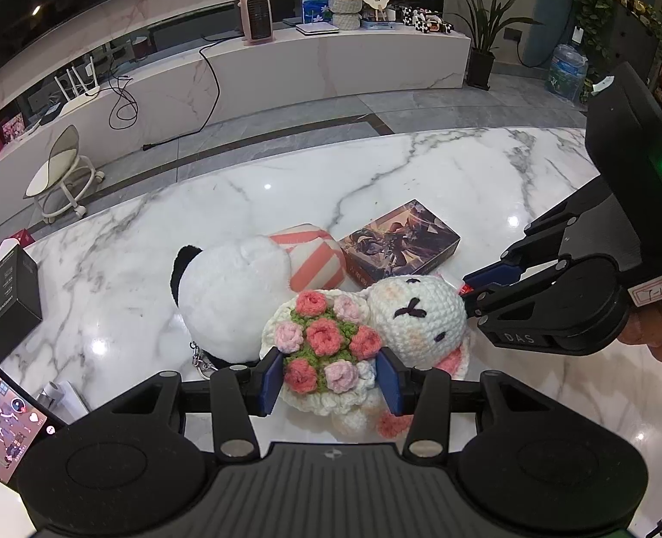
<question>From where the camera sits, does the long marble ledge located at (331, 64) lie nearer than the white plush located at (232, 288)? Write 1 for yes and 0 for no.</question>
<answer>0</answer>
<question>How do the glossy white marble tabletop located at (417, 180) and the crochet bunny located at (411, 318) compare, which is closer to the camera?</question>
<answer>crochet bunny</answer>
<question>Tell me the distance from the viewpoint to the spot at pixel (501, 143). Answer in centimetres.</question>
<answer>38.5</answer>
<question>Give me the depth of the spot at pixel (306, 94). Answer in centimetres.</question>
<answer>122.9</answer>
<question>Determine whether the spot at pixel (348, 147) is located at a distance greater than 90 cm from the camera. Write 1 for yes and 0 for no.</question>
<answer>0</answer>
